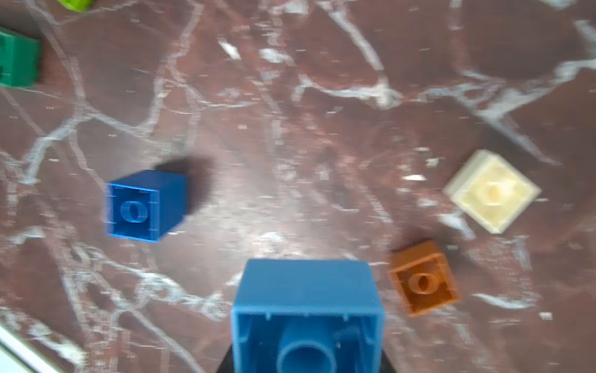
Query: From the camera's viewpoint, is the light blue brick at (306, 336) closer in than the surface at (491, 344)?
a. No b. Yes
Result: b
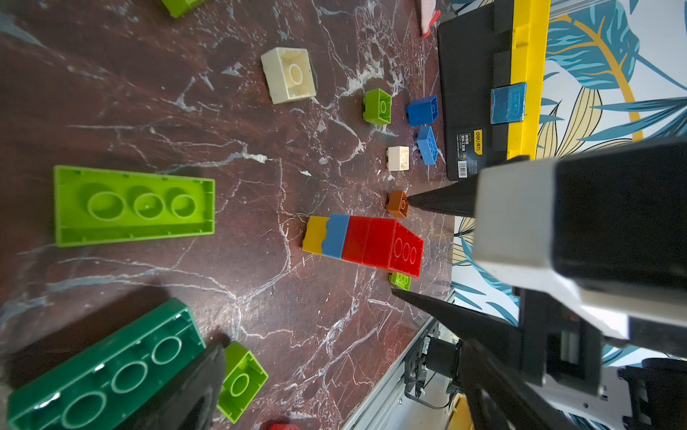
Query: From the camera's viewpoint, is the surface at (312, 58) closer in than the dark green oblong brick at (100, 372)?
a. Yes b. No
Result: b
